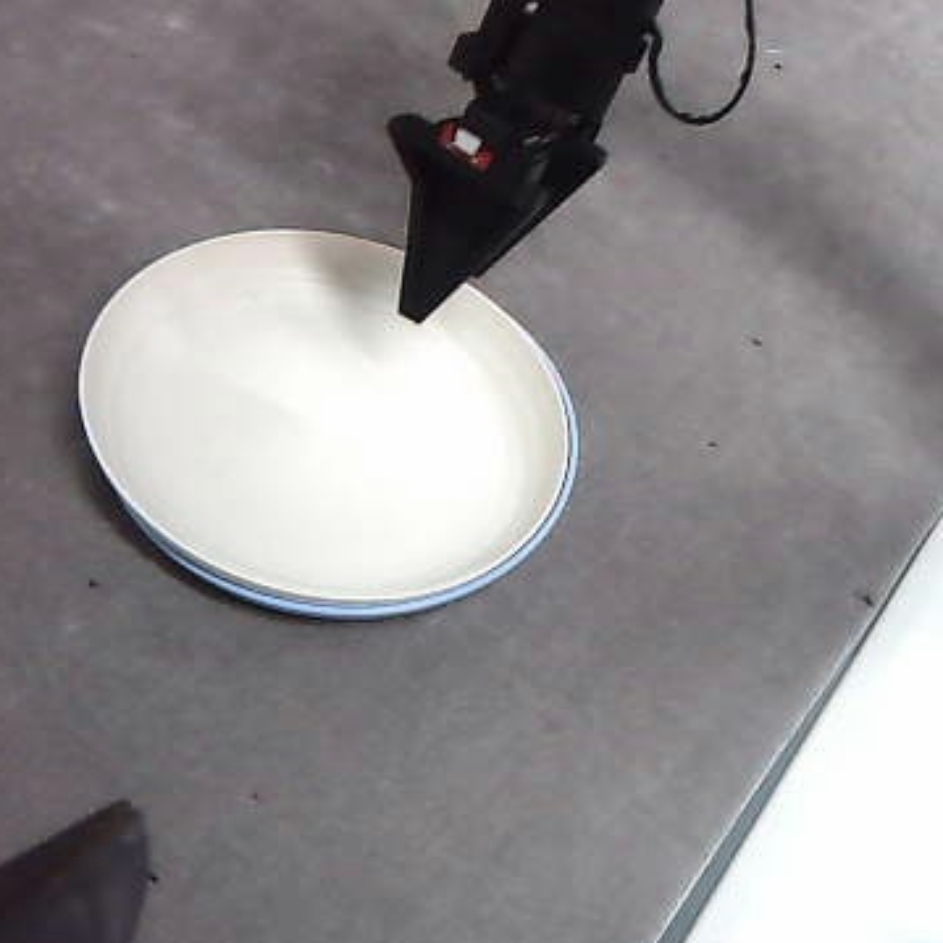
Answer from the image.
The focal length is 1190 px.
Estimate the distance from the fingertips to the white plate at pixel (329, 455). In cm, please.

42.5

